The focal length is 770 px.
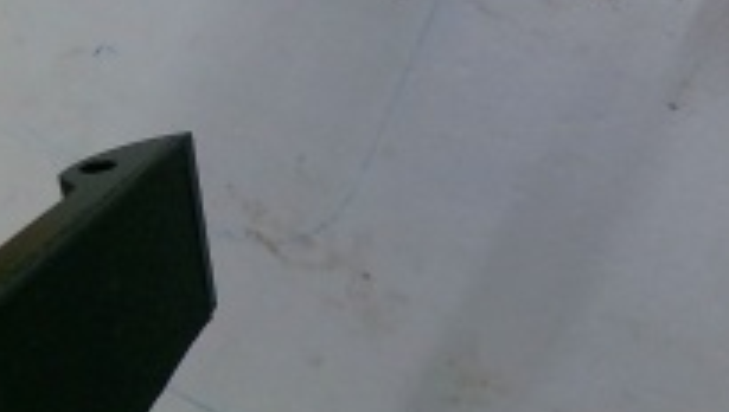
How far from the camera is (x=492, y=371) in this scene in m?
0.231

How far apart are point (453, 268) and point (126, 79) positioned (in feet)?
0.387

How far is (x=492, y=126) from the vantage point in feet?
0.740

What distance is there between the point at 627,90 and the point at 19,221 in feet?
0.639

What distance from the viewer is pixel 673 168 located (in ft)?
0.698

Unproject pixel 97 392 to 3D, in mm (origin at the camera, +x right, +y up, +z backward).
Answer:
(-25, -18, -83)

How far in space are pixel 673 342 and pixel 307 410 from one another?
0.369 feet

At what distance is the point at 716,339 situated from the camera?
0.701ft

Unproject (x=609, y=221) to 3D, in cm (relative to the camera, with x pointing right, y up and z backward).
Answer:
(7.2, -0.5, -21.9)

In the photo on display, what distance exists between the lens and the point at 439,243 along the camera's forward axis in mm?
232

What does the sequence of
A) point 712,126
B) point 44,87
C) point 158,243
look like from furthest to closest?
point 44,87
point 712,126
point 158,243

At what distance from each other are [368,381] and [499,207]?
0.219 ft

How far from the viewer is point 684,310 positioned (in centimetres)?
21.5

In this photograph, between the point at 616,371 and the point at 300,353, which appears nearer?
the point at 616,371

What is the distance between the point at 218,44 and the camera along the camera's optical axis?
0.805ft

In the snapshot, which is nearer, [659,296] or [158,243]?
[158,243]

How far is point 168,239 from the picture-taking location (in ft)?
0.316

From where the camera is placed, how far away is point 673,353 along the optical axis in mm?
217

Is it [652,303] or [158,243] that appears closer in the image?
[158,243]

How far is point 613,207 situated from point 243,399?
128 millimetres

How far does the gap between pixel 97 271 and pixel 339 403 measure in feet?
0.563

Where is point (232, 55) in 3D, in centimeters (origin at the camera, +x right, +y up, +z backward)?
(-3.9, 4.7, -24.4)

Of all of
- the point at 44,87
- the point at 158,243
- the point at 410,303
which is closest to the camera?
the point at 158,243
